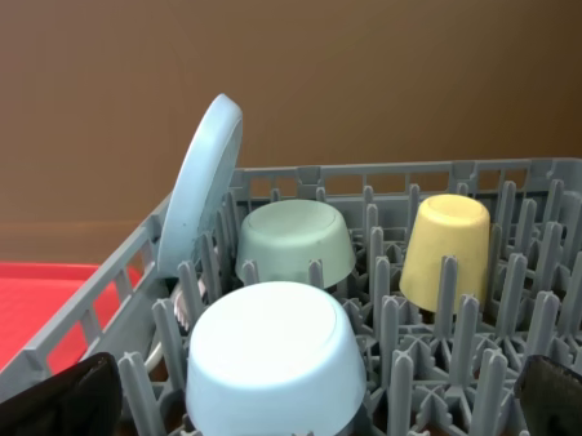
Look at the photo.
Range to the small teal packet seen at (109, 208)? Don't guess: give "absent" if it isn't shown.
absent
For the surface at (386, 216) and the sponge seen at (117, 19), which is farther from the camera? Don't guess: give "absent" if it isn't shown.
absent
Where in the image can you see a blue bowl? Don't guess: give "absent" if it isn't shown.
(275, 365)
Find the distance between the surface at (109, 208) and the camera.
Roughly 67.5cm.
